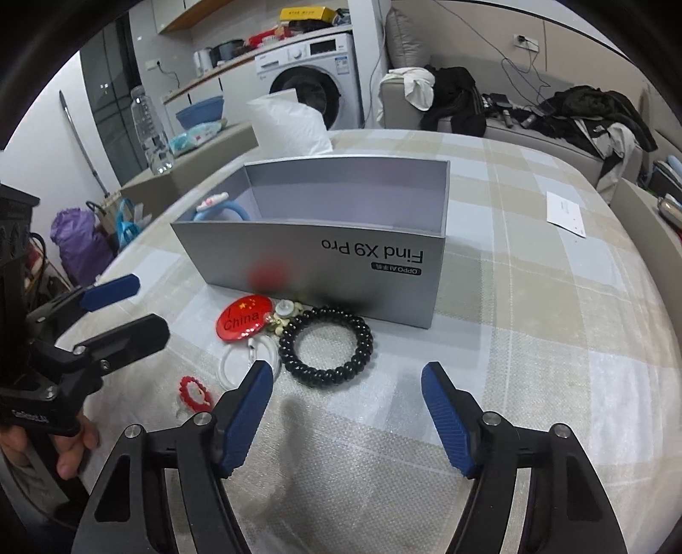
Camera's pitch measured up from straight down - 46 degrees
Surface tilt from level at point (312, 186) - 89 degrees
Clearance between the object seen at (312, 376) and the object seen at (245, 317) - 14 mm
